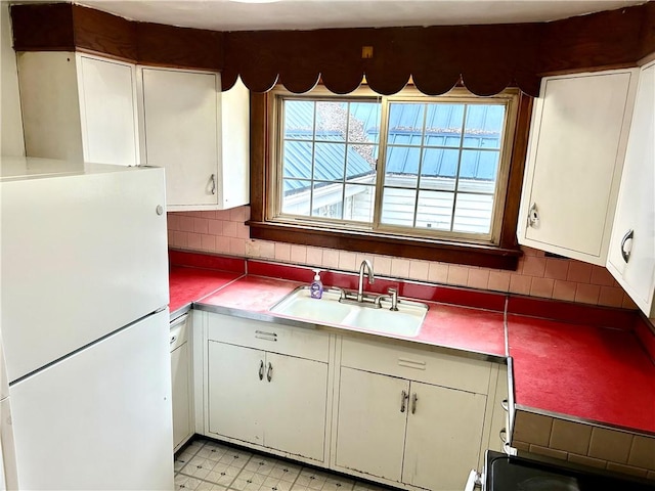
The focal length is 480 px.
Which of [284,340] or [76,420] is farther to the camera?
[284,340]

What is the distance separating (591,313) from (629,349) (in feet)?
0.87

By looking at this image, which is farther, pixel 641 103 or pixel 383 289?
pixel 383 289

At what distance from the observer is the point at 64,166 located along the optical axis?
60.1 inches

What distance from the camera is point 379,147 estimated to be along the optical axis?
256 cm

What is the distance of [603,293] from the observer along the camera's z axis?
2260 mm

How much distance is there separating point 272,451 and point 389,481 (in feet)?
2.01

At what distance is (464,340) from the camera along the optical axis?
6.86 feet

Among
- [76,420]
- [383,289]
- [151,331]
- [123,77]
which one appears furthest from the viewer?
[383,289]

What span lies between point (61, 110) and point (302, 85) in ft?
3.42

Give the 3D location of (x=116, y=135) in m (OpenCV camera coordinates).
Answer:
(-0.96, -0.50, 2.16)

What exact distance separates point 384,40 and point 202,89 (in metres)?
0.93

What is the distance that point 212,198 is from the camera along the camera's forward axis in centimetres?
252

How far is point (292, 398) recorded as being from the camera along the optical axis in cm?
236

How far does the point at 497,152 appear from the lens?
240 cm

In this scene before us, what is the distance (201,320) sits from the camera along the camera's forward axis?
2432 mm

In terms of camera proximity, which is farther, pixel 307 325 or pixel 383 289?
pixel 383 289

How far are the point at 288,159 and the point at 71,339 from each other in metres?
1.71

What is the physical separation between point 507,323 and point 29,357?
77.0 inches

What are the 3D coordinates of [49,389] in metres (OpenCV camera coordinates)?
(-0.75, 0.39, 1.29)

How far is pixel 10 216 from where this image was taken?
3.67 ft

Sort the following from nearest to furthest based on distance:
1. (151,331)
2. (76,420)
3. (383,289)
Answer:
(76,420)
(151,331)
(383,289)

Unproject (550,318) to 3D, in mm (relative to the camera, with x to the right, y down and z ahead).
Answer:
(1104, 363, 2365)
